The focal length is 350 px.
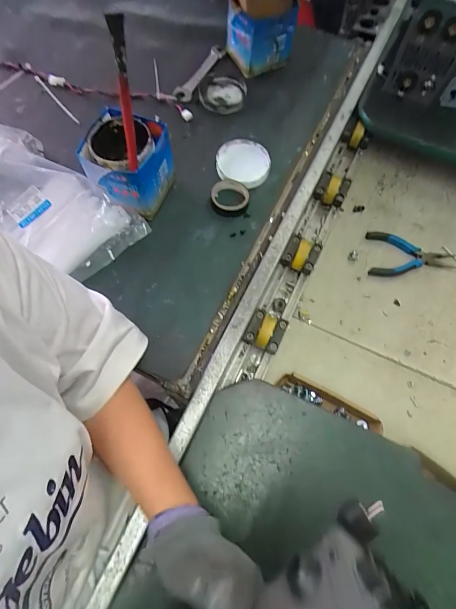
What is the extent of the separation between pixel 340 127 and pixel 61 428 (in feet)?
2.102

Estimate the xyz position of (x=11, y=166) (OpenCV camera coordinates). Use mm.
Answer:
(-307, -195, 500)

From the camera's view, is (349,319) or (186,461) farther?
(349,319)

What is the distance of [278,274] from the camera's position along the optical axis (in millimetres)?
557

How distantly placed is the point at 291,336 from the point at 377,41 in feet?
2.144

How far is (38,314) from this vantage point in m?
0.276

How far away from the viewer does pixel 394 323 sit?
22.50 inches

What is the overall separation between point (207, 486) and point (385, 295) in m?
0.409

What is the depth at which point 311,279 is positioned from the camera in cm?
59.3

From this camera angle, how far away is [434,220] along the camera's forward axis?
25.68 inches

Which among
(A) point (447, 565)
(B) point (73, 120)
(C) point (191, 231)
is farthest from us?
(B) point (73, 120)

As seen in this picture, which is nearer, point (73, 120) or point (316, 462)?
point (316, 462)

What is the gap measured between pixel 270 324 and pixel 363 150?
411mm

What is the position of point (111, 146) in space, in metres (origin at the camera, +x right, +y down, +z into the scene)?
(-0.169, -0.229, 0.513)

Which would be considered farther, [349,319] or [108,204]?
[349,319]

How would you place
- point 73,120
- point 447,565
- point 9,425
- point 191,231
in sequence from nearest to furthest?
point 9,425 → point 447,565 → point 191,231 → point 73,120

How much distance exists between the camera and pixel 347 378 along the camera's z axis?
537mm

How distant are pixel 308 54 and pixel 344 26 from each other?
0.273 meters

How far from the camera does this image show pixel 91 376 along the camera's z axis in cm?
33.5

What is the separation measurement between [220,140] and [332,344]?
0.379 metres

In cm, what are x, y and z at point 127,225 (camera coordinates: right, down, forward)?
(-14.6, -11.3, 50.9)

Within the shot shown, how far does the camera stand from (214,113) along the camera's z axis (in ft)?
2.036

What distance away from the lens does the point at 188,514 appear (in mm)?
325
